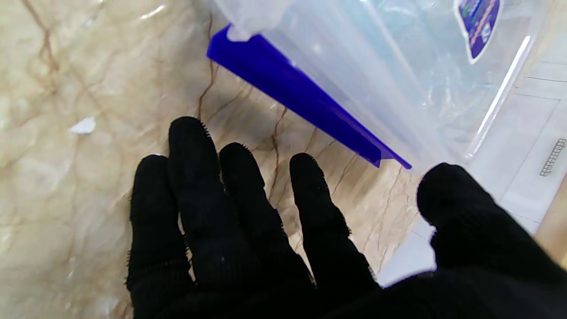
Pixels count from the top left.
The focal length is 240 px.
Q: The surface at (379,167) — depth, in m? Roughly is fine.
A: 0.25
Q: Where along the depth axis is the surface at (86,248), counting from the camera, in m? Roughly is fine.
A: 0.11
Q: I need the depth offset of the surface at (491,153) relative to the surface at (70,119), please. Give it in m. Roughly is fine.
A: 0.30
Q: Give me the range from the camera to the surface at (188,42). Give it in m. Roughly is fine.
A: 0.11
Q: Camera-to-surface at (306,114) range, in m? Roughly is fine.
A: 0.16
Q: From where this photo was taken, how far away is the surface at (141,82), in m? Roughly is fine.
A: 0.10
Q: Length of the straight line joining the surface at (491,153) and the surface at (86,248), in m? Roughly is fine.
A: 0.53
